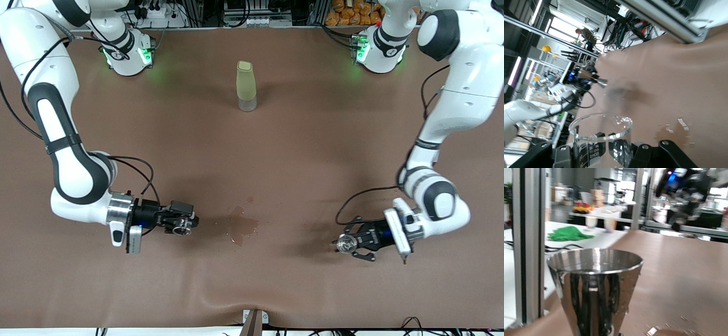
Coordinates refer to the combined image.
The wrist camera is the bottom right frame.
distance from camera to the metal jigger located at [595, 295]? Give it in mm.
101 millimetres.
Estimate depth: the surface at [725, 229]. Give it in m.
2.087 metres.
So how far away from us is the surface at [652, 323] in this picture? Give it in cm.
50.2 centimetres.
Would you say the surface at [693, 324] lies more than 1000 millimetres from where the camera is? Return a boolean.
False
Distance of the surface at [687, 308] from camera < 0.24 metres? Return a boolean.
False
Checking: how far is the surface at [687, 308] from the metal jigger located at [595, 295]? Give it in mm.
529 millimetres.
